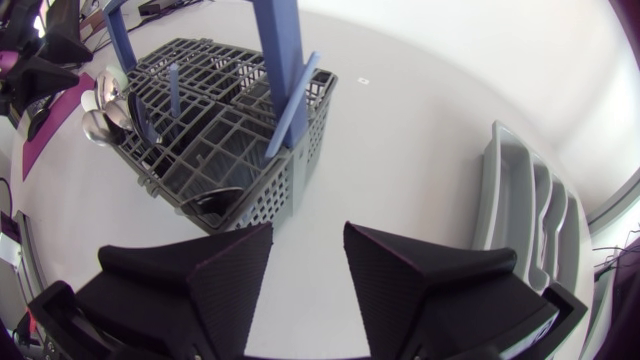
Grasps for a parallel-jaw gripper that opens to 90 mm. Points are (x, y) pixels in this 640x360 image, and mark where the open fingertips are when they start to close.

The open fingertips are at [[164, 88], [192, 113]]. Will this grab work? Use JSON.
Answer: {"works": true}

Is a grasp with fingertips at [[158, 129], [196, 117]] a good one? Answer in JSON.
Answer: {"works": false, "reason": "misses"}

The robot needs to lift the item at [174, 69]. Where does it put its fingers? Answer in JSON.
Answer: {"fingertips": [[169, 93], [189, 104]]}

